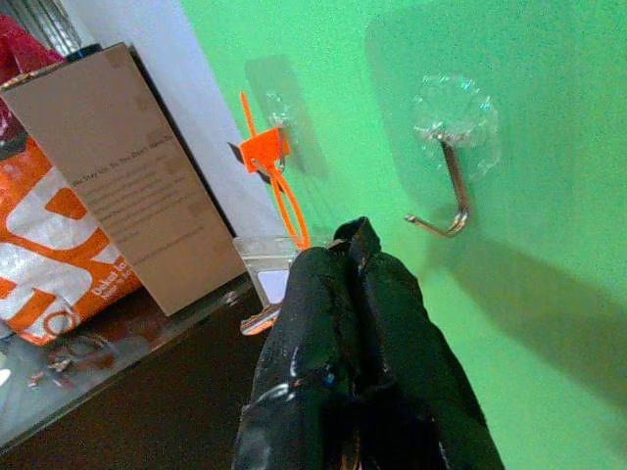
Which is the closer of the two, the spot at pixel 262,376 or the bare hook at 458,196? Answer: spot at pixel 262,376
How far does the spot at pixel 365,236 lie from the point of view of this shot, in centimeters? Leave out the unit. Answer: 9.6
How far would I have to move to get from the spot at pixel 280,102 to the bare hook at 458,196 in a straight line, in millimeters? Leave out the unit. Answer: 103
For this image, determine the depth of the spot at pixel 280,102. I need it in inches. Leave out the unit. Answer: 6.9
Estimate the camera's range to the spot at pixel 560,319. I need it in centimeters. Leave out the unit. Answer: 9.3
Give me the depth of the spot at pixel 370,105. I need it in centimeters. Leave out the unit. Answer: 11.6
